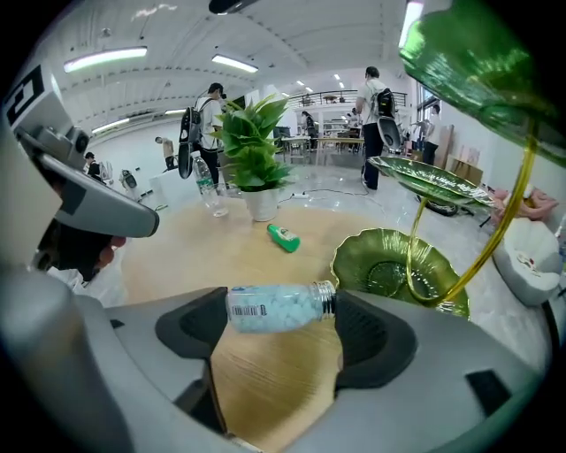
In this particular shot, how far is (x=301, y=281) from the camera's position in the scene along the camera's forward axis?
218mm

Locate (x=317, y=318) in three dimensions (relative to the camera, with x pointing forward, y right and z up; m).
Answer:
(0.082, 0.026, -0.066)

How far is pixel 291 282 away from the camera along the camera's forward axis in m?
0.218

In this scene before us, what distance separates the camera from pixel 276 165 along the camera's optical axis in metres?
0.328

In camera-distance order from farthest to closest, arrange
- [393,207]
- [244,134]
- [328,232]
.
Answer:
[393,207], [328,232], [244,134]

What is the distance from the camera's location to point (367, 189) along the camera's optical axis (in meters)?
1.769

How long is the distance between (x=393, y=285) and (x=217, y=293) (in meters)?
0.248

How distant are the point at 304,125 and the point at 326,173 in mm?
2346

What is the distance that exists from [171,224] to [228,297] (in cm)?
54.7

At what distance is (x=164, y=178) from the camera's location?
217.0 centimetres

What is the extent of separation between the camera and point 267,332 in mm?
78

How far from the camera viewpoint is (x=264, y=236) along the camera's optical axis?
332 mm

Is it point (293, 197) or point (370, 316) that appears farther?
point (293, 197)

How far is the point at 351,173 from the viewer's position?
2530 mm

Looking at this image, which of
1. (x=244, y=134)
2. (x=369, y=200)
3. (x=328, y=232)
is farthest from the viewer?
(x=369, y=200)

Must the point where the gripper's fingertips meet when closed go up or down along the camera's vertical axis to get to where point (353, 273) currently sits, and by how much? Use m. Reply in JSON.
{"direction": "down", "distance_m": 0.027}

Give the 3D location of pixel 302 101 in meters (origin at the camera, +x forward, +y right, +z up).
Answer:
(3.771, 0.775, 4.490)

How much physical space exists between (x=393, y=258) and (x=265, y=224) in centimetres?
31.9

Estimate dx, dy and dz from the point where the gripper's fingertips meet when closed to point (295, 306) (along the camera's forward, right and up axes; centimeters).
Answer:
(-2.3, 1.7, -0.3)

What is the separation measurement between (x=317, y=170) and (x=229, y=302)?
3297 mm

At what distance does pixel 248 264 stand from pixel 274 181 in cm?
20.3

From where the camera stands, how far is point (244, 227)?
1.233ft

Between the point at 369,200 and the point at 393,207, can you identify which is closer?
the point at 393,207

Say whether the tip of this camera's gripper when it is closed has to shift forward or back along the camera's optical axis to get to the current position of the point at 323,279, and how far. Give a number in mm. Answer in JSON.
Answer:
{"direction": "forward", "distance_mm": 110}

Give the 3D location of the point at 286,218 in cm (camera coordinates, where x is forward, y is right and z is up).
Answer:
(39.5, 1.4, 2.1)

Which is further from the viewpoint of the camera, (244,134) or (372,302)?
(244,134)

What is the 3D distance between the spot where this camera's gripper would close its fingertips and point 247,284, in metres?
0.138
